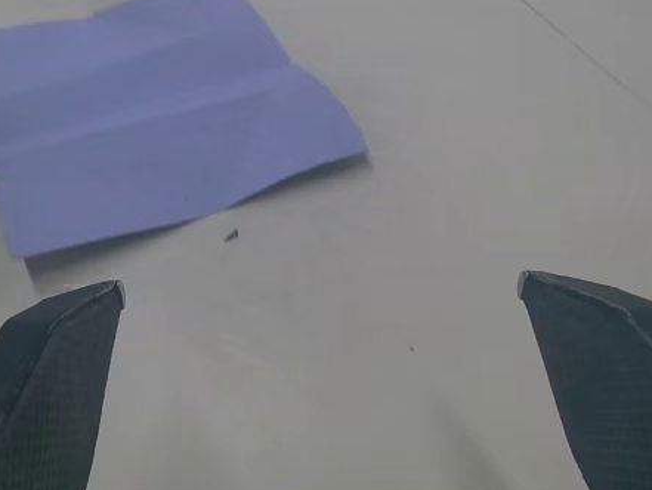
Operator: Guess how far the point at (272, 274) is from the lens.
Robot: roughly 20.7 centimetres
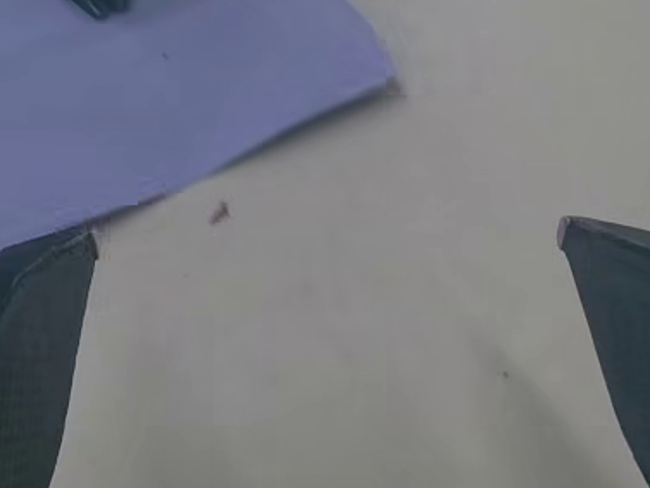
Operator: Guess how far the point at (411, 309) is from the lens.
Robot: roughly 17.3 centimetres
